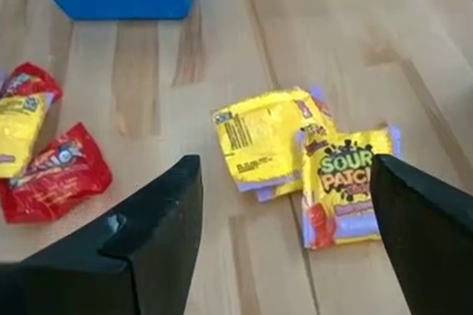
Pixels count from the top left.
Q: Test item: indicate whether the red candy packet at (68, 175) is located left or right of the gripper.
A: left
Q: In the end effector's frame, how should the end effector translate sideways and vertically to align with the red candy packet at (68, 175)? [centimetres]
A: left: 14.8 and down: 9.5
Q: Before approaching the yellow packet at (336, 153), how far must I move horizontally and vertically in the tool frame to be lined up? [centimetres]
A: right: 4.1 and down: 7.3
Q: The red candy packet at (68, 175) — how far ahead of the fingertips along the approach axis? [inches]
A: 6.6
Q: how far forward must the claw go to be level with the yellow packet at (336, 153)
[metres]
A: 0.158
